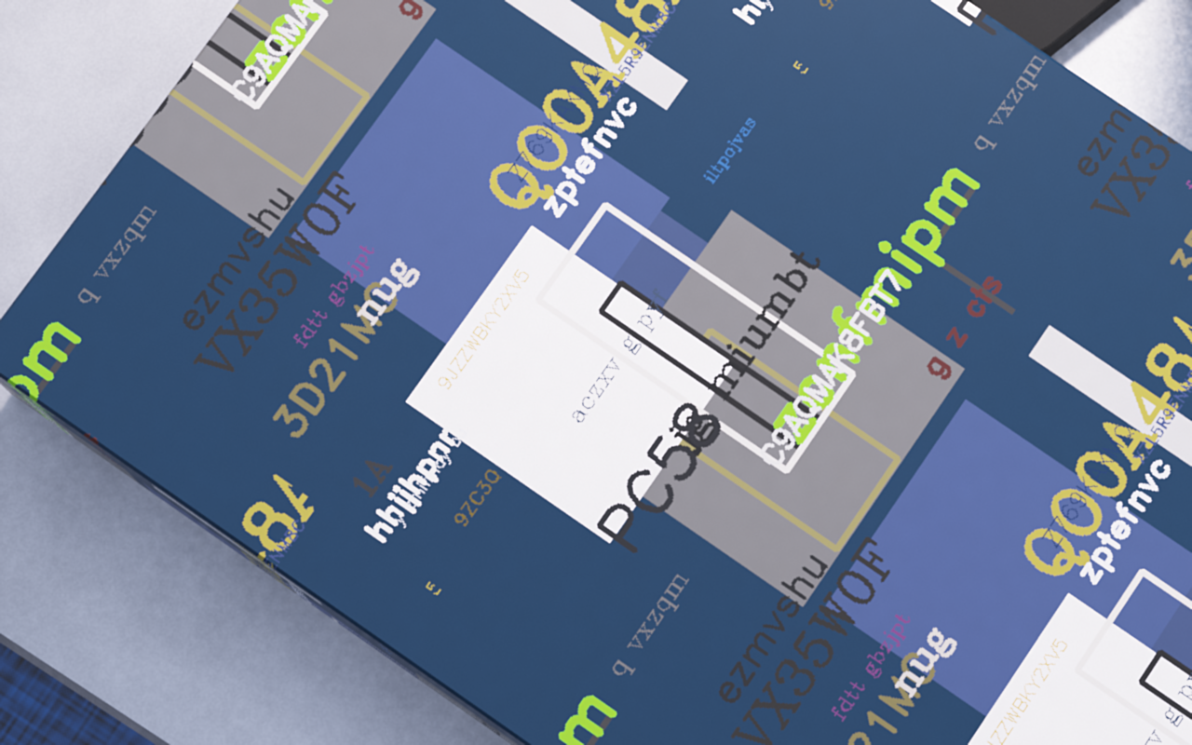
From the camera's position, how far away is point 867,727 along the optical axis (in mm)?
651

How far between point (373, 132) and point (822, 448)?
0.128m

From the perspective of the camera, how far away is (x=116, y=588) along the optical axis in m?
0.704

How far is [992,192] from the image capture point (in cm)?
67.3

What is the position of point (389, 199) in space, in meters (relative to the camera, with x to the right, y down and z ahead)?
(-0.048, -0.040, 0.668)

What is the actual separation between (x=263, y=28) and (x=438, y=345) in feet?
0.284

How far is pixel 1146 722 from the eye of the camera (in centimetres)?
65.3

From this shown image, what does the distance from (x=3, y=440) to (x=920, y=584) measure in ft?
0.753

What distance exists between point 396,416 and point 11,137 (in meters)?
0.138

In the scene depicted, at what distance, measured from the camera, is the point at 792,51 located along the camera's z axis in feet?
2.220

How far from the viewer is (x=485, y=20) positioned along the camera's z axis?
2.217 ft

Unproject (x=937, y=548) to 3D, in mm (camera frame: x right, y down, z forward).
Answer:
(78, 41, 658)

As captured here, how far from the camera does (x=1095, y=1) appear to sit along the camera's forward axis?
729 millimetres

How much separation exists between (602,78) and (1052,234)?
4.40 inches

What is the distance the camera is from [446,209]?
668 mm

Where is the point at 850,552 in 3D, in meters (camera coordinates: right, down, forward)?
(0.058, 0.041, 0.657)

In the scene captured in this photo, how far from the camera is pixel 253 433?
65.8 centimetres

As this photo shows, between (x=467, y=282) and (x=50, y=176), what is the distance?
124mm
